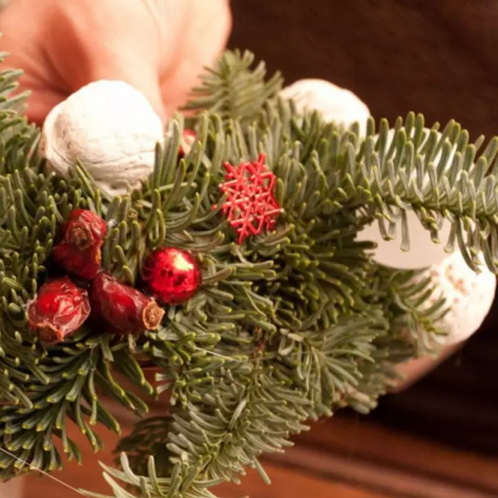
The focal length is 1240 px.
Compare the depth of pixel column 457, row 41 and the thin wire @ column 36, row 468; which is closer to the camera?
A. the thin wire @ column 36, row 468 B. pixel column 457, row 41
A.
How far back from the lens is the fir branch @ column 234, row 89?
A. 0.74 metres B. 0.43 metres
B.
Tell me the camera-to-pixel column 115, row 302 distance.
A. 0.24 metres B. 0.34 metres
B.
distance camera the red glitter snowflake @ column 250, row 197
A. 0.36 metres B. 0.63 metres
A.
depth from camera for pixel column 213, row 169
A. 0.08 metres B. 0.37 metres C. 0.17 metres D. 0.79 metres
B.
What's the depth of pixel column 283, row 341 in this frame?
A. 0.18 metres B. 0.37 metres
B.
